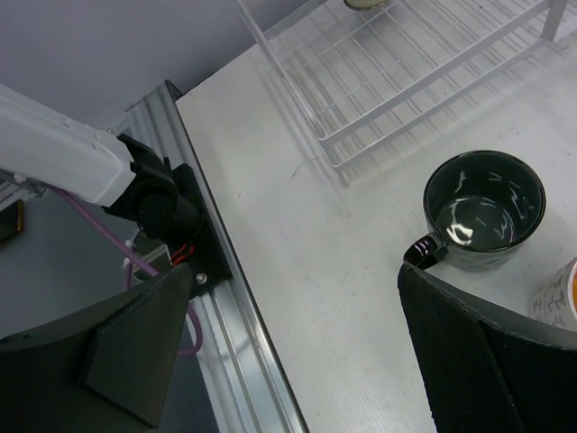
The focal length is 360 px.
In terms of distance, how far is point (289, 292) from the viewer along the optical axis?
0.412m

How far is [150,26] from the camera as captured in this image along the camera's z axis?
53.9cm

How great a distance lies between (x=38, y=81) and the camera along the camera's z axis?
53.6 centimetres

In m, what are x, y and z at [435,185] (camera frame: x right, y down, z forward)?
(0.124, -0.033, 0.315)

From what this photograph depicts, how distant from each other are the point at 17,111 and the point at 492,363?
32.6 cm

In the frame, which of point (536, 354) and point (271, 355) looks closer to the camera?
point (536, 354)

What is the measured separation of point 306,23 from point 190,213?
35.3cm

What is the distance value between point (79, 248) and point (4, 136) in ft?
1.145

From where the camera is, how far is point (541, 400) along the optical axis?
63 mm

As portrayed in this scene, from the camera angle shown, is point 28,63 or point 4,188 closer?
point 28,63

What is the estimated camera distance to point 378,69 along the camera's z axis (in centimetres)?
47.4

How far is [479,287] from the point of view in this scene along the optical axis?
1.125 feet

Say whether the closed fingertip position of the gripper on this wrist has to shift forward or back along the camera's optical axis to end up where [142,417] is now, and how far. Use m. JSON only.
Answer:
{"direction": "back", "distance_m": 0.046}

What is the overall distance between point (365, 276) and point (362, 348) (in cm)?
7.5

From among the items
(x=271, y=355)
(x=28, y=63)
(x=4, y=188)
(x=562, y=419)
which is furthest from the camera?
(x=4, y=188)

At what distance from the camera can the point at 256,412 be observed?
14.77 inches

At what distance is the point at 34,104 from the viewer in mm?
280

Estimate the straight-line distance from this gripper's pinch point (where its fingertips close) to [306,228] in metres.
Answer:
0.284

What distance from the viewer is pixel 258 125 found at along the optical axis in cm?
52.0

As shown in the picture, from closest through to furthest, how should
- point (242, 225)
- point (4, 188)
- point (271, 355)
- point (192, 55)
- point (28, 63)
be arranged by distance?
point (271, 355) → point (242, 225) → point (28, 63) → point (192, 55) → point (4, 188)

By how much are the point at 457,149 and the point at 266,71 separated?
1.032 ft

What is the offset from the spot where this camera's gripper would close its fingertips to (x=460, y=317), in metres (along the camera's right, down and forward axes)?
(0.045, 0.007, -0.057)

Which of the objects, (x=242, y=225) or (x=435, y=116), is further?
(x=242, y=225)

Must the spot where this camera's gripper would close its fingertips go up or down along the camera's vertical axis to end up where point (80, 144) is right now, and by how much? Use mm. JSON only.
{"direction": "up", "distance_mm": 83}

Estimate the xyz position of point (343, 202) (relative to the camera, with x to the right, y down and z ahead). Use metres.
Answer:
(0.057, -0.023, 0.427)

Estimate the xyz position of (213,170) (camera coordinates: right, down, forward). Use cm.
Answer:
(-12.1, -7.5, 52.1)

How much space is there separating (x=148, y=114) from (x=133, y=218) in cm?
30.5
